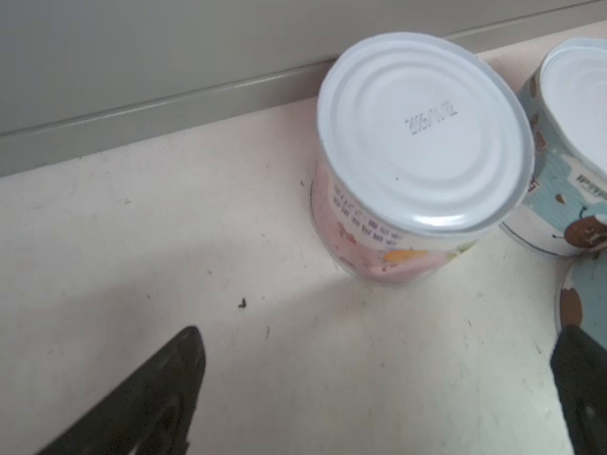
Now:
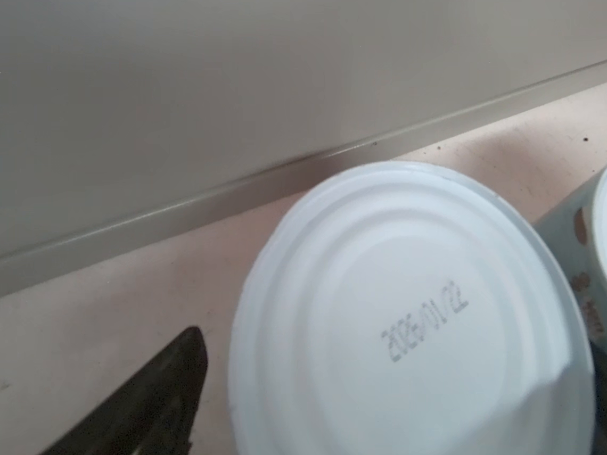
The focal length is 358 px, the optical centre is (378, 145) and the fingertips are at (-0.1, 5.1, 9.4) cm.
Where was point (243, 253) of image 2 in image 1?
[288, 130]
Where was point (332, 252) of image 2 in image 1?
[372, 79]
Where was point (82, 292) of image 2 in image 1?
[173, 148]
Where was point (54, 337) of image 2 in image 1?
[157, 174]
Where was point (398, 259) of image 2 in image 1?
[413, 86]
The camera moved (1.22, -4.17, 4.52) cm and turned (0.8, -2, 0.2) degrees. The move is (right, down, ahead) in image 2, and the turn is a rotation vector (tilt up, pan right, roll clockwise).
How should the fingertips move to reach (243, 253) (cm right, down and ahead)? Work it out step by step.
Match in image 1: (288, 130)
Lens distortion: small, but non-square pixels can throw off triangulation
Estimated depth ~ 13.5 cm
Right of the camera ~ -5.1 cm
Down from the camera ~ 3.8 cm
Offset = (right, down, depth) - fingertips = (-5.1, 3.8, 13.5) - (-0.1, 5.1, 9.4) = (-5.0, -1.3, 4.1) cm
Would the fingertips close on that exact spot? no
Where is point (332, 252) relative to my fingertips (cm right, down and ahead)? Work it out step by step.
Match in image 1: (372, 79)
Lens distortion: small, but non-square pixels can throw off triangulation
Estimated depth ~ 7.8 cm
Right of the camera = (x - centre x) * depth / focal length = (332 - 378) * 7.8 / 358 = -1.0 cm
Down from the camera = (y - centre y) * depth / focal length = (252 - 145) * 7.8 / 358 = 2.3 cm
Offset = (right, down, depth) - fingertips = (-1.0, 2.3, 7.8) - (-0.1, 5.1, 9.4) = (-0.9, -2.8, -1.6) cm
Would the fingertips close on that exact spot? no
